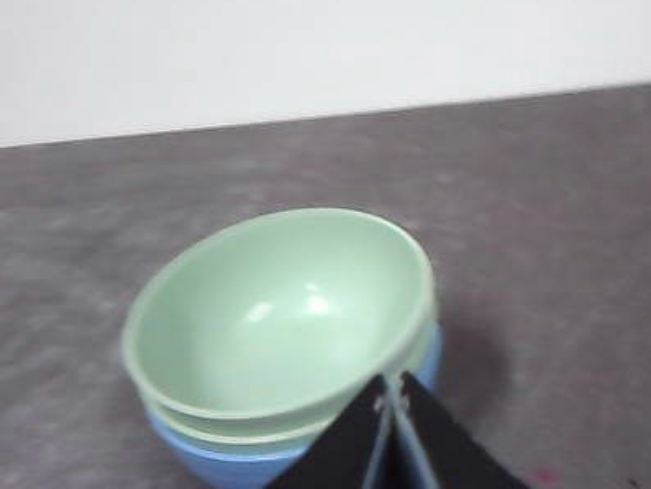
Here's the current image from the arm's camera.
Pick the farther one: the point at column 199, row 220 or the point at column 113, row 158.
(a) the point at column 199, row 220
(b) the point at column 113, row 158
=> (b)
The point at column 31, row 69 is how far from the point at column 592, row 161?
(a) 62.7 centimetres
(b) 192.0 centimetres
(c) 109.7 centimetres
=> (a)
Do you think the point at column 169, row 140 or the point at column 592, row 161 is closer to the camera?
(a) the point at column 169, row 140
(b) the point at column 592, row 161
=> (b)
